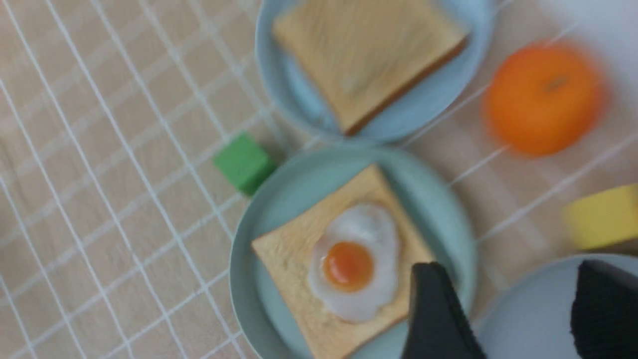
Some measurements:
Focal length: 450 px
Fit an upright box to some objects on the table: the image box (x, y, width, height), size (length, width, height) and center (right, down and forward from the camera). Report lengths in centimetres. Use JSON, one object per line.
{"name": "orange fruit", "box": [484, 43, 122, 114], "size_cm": [6.9, 6.5, 6.2], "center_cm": [15.6, -5.2, 32.2]}

